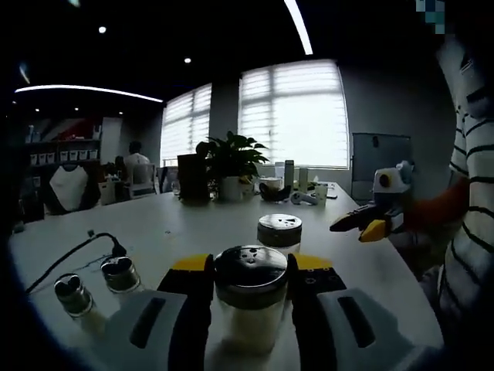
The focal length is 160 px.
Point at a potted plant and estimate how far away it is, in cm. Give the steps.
Pixel: (232, 158)
Edge pixels: (208, 175), (260, 152)
Apparent span = √((260 - 208)² + (175 - 152)²) = 57 px
Real span ≈ 30.0 cm
Distance = focal length · real span / apparent span = 160 · 30.0 / 57 = 84.2 cm
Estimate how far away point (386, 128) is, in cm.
162.2
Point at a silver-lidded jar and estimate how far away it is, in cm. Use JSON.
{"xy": [251, 277], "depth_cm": 9.5}
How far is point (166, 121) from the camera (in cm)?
361.4
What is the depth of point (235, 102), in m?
2.633
